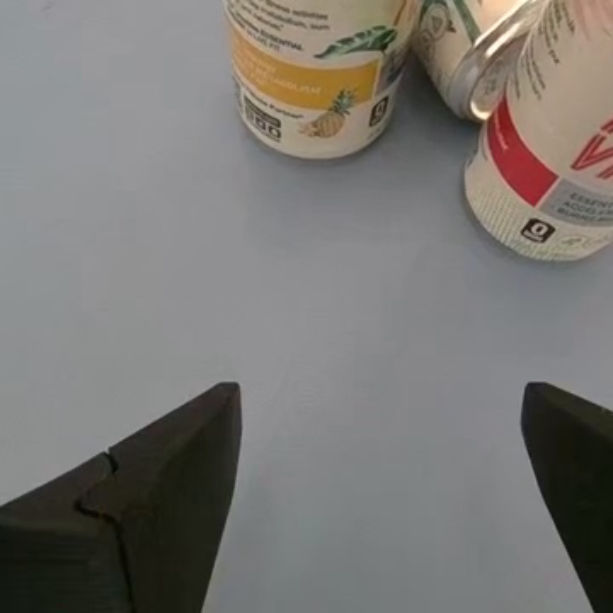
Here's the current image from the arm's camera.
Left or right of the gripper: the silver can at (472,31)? right
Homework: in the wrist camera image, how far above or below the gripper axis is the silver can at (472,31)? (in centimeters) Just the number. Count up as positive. 7.9
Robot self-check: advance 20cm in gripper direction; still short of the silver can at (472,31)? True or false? false
